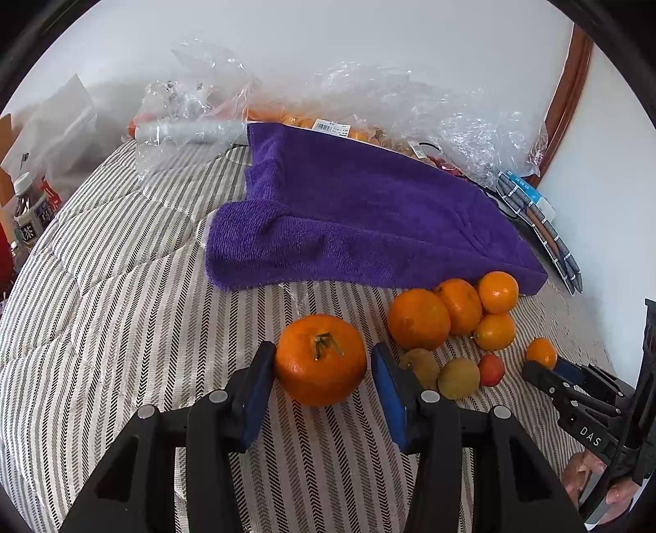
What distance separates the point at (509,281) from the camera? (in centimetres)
14.7
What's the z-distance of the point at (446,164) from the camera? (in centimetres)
41.6
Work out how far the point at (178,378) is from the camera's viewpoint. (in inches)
4.0
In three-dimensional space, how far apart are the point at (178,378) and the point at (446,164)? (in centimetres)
52.6
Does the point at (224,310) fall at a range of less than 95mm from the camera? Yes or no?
No.
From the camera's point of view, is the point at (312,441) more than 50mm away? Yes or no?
Yes.
